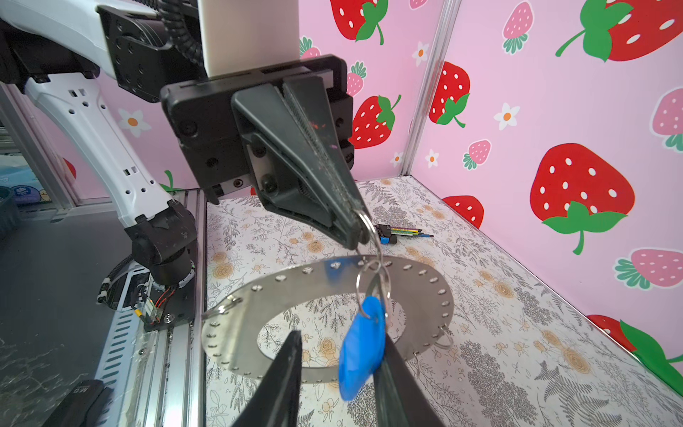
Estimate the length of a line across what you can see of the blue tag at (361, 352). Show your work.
True size: about 3.6 cm
Edges: (342, 398), (381, 305)
Size in pixels = sqrt((381 - 342)^2 + (398 - 305)^2) = 101 px
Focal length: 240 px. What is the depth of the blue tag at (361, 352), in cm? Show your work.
Distance from the camera = focal length * true size / size in pixels = 240 * 3.6 / 101 = 8.6 cm
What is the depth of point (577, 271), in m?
0.529
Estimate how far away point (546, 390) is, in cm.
38.0
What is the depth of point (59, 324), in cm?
37.4
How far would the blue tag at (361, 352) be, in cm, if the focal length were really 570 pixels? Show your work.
Distance from the camera = focal length * true size / size in pixels = 570 * 3.6 / 101 = 20.3 cm
